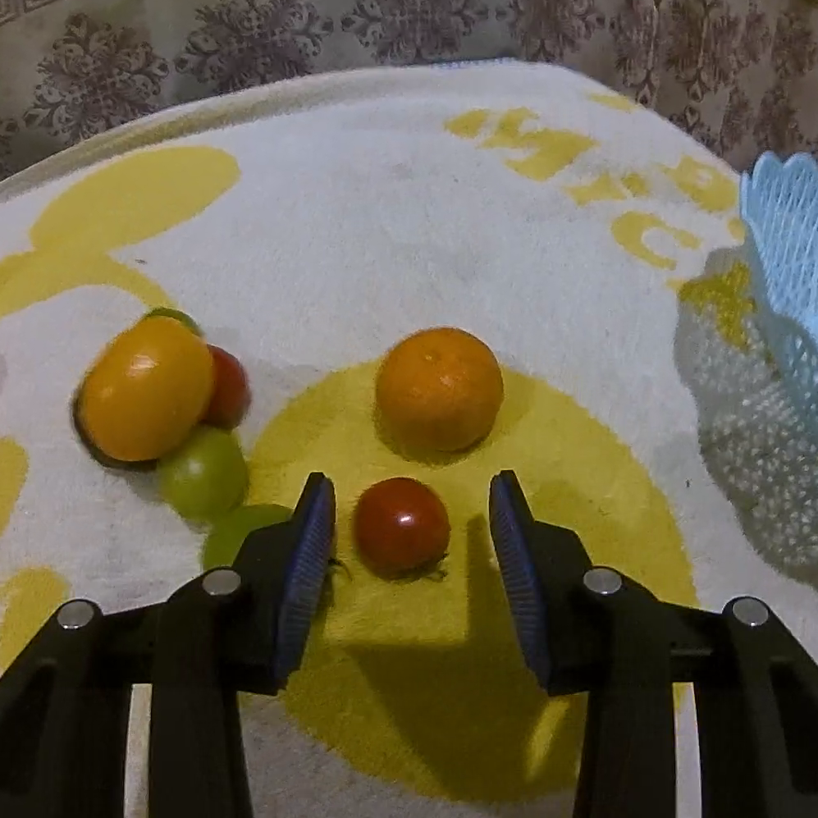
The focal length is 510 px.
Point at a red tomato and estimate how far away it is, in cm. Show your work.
Position in the image: (400, 520)
Opposite edges: (355, 540), (446, 510)
Size in pixels = √((446 - 355)² + (540 - 510)²) = 96 px
True size ≈ 2.6 cm
Distance = focal length × true size / size in pixels = 510 × 2.6 / 96 = 13.8 cm
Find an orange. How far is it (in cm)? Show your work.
Position in the image: (437, 383)
Opposite edges: (376, 390), (503, 390)
Size in pixels = 503 - 376 = 127 px
True size ≈ 3.9 cm
Distance = focal length × true size / size in pixels = 510 × 3.9 / 127 = 15.7 cm
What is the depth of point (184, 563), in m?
0.137
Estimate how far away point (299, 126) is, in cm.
31.6
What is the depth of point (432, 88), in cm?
32.7
